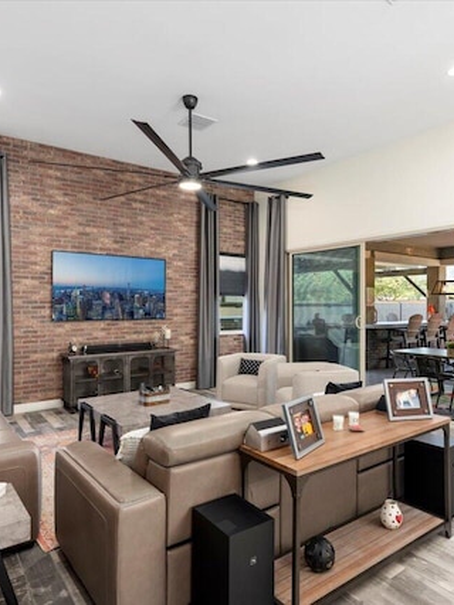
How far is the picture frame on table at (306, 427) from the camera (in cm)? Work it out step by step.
Edges: (298, 398), (309, 453)
Real size ≈ 26.7 cm
Apparent size = √((309 − 298)² + (453 − 398)²) = 56 px
Focal length ≈ 430 px
Distance from the camera = focal length × real size / apparent size = 430 × 26.7 / 56 = 205.0 cm
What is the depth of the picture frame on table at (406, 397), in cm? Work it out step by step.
Edges: (385, 399), (431, 399)
Real size ≈ 29.2 cm
Apparent size = 431 − 385 = 46 px
Distance from the camera = focal length × real size / apparent size = 430 × 29.2 / 46 = 273.0 cm
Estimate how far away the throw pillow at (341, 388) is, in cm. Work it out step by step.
Edges: (325, 387), (362, 386)
Real size ≈ 27.4 cm
Apparent size = √((362 − 325)² + (387 − 386)²) = 37 px
Distance from the camera = focal length × real size / apparent size = 430 × 27.4 / 37 = 318.4 cm
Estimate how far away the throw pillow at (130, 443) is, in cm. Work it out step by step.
Edges: (147, 426), (126, 464)
Real size ≈ 22.4 cm
Apparent size = √((147 − 126)² + (464 − 426)²) = 43 px
Distance from the camera = focal length × real size / apparent size = 430 × 22.4 / 43 = 224.0 cm
